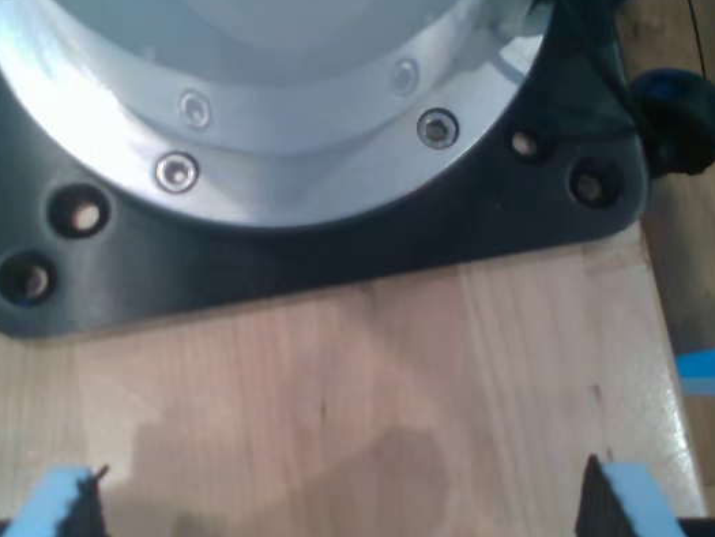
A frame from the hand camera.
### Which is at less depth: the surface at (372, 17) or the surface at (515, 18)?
The surface at (372, 17)

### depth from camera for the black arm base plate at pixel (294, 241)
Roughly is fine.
0.18 m

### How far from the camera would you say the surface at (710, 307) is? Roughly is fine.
1.02 m

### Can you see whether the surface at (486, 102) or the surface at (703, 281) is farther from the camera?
The surface at (703, 281)

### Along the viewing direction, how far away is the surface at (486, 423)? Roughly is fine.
0.18 m

